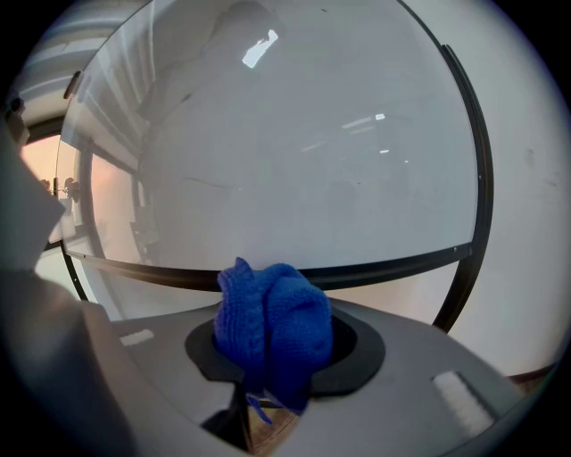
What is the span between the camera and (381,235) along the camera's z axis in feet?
0.368

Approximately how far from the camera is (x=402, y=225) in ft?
0.368

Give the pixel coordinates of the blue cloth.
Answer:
[273,326]

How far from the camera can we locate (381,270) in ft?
0.401

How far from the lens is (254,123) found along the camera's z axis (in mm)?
105

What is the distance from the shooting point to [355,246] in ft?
0.396

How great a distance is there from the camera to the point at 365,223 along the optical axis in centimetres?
11.1

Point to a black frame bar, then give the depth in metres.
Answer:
[376, 269], 0.122 metres

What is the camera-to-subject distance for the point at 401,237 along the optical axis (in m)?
0.112
